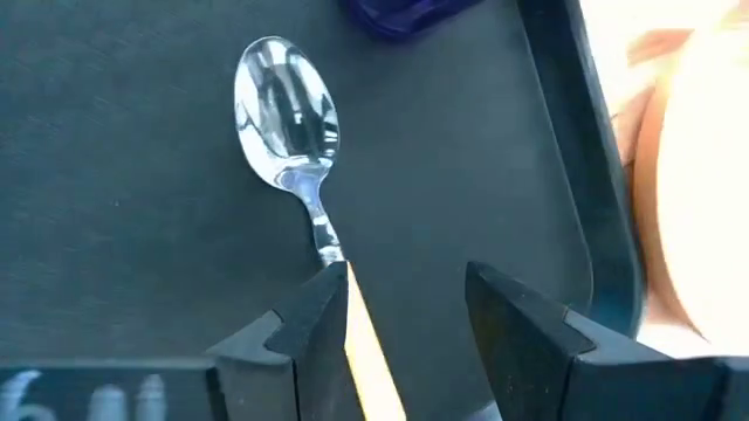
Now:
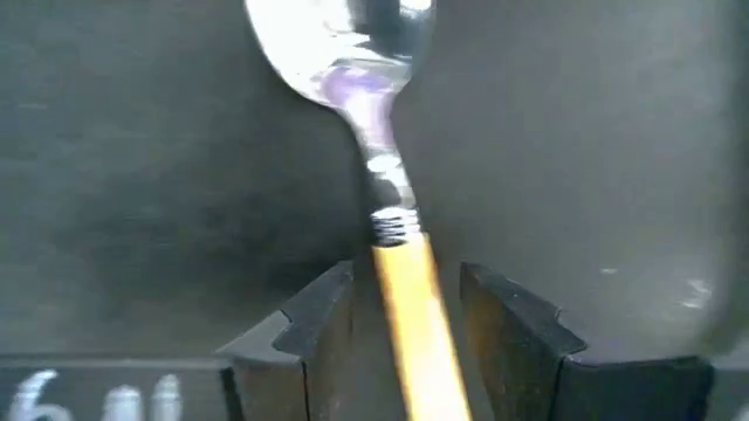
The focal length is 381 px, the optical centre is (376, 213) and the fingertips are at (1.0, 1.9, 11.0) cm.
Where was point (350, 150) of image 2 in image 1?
[302, 216]
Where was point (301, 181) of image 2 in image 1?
[269, 237]
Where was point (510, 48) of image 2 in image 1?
[394, 151]
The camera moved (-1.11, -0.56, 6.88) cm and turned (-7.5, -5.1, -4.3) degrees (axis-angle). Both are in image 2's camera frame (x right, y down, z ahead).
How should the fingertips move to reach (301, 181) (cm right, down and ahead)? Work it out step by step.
Same point in image 1: (269, 237)
Lens distortion: small
With the camera's turn undone = (269, 237) rotated by (7.5, 5.1, 4.3) degrees = (305, 180)
Parallax in x = 305 - 301 = 4 px, too small to triangulate
Depth by eye ≈ 10.1 cm
Right of the camera = (x - centre x) × depth / focal length = (301 - 376) × 10.1 / 381 = -2.0 cm
Down from the camera = (y - centre y) × depth / focal length = (181 - 213) × 10.1 / 381 = -0.8 cm
From the fingertips = (right, down, depth) - fingertips = (-2.0, -0.8, 10.1) - (1.0, 1.9, 11.0) = (-3.0, -2.7, -0.9) cm
If I closed now, would that point be between the fingertips? no
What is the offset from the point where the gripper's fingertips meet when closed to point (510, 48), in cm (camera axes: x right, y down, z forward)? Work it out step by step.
Same point in image 1: (394, 151)
Lens distortion: small
With the camera's turn undone = (394, 151) rotated by (7.5, 5.1, 4.3) degrees = (436, 101)
Parallax in x = 436 - 510 = -74 px
Pixels from centre = 436 - 376 = 60 px
Depth = (focal length × move right - pixels from centre × move ahead) / parallax = (381 × (-1.11) - 60 × 6.88) / (-74) = (-422.91 - 412.8) / (-74) = -835.71 / (-74) = 11.3 cm
Right of the camera = (x - centre x) × depth / focal length = (510 - 376) × 11.3 / 381 = 4.0 cm
Down from the camera = (y - centre y) × depth / focal length = (48 - 213) × 11.3 / 381 = -4.9 cm
From the fingertips = (right, down, depth) - fingertips = (4.0, -4.9, 11.3) - (1.0, 1.9, 11.0) = (3.0, -6.8, 0.3) cm
If I closed now, would that point be between the fingertips? no
